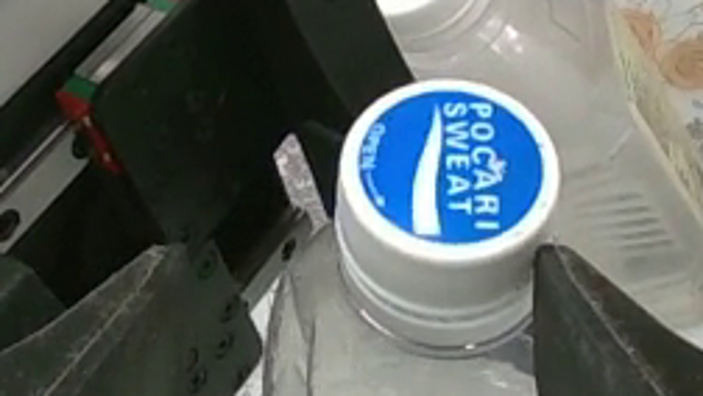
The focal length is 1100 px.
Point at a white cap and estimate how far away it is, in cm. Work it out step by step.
Location: (453, 168)
Endpoints: (411, 338), (471, 85)
Apparent size = sqrt((471 - 411)^2 + (338 - 85)^2) = 260 px
Physical size: about 3.6 cm
Depth = focal length * physical size / apparent size = 1100 * 3.6 / 260 = 15.2 cm
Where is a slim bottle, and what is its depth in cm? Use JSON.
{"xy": [403, 363], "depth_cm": 16.9}
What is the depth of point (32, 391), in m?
0.093
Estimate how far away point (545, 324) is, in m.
0.135
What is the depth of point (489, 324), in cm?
15.1
